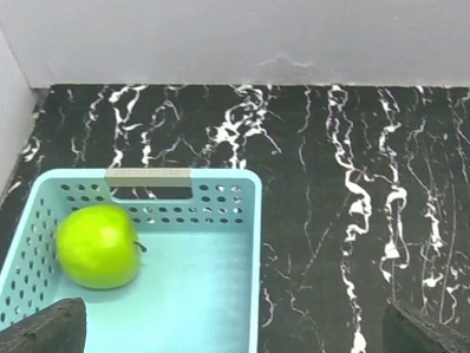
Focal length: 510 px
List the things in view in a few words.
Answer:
Green apple, teal basket, black marbled surface, pale wall, gripper tips
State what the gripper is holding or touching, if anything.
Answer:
The gripper does not appear to be holding or touching anything.
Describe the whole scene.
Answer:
A light teal plastic basket with a green apple inside sits on a black marble-patterned surface with white veins. A pale wall runs along the back, and the dark tips of the gripper show at the bottom edge of the view.
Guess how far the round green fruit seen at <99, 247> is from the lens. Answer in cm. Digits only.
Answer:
45
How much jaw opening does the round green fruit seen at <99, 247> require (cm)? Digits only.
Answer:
7
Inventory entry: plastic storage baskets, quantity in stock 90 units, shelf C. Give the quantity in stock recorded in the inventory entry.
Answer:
The quantity in stock is 90 units.
